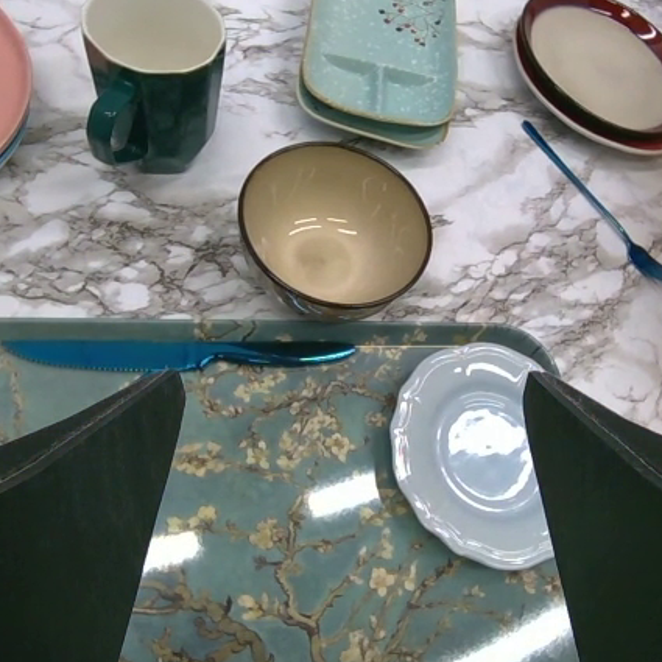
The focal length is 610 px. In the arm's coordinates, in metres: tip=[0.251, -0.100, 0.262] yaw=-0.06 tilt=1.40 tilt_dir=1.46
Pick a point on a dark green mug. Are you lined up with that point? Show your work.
Dark green mug: pixel (153, 36)
Going straight down, the gripper lands at: (255, 541)
Gap right in the picture ≈ -0.100 m
Gap up in the picture ≈ 0.270 m
Picture right, in the arm's axes = (cos(yaw), sin(yaw)) = (cos(-0.06), sin(-0.06)) = (0.998, -0.060)
Picture up, in the arm's axes = (-sin(yaw), cos(yaw)) = (0.060, 0.998)
Move = gap right × picture right + gap up × picture up = -0.100 × (0.998, -0.060) + 0.270 × (0.060, 0.998) = (-0.084, 0.275) m
New position = tip + move = (0.251, -0.100) + (-0.084, 0.275) = (0.167, 0.175) m
Distance to move = √((-0.084)² + 0.275²) = 0.288 m
Lined up (within 0.02 m)? 0.288 ≥ 0.02, so no
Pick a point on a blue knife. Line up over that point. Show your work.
Blue knife: pixel (70, 352)
Going straight down, the gripper lands at: (255, 541)
Gap right in the picture ≈ -0.123 m
Gap up in the picture ≈ 0.104 m
Picture right, in the arm's axes = (cos(yaw), sin(yaw)) = (cos(-0.06), sin(-0.06)) = (0.998, -0.060)
Picture up, in the arm's axes = (-sin(yaw), cos(yaw)) = (0.060, 0.998)
Move = gap right × picture right + gap up × picture up = -0.123 × (0.998, -0.060) + 0.104 × (0.060, 0.998) = (-0.117, 0.111) m
New position = tip + move = (0.251, -0.100) + (-0.117, 0.111) = (0.134, 0.011) m
Distance to move = √((-0.117)² + 0.111²) = 0.161 m
Lined up before the move (within 0.02 m)? 0.161 ≥ 0.02, so no
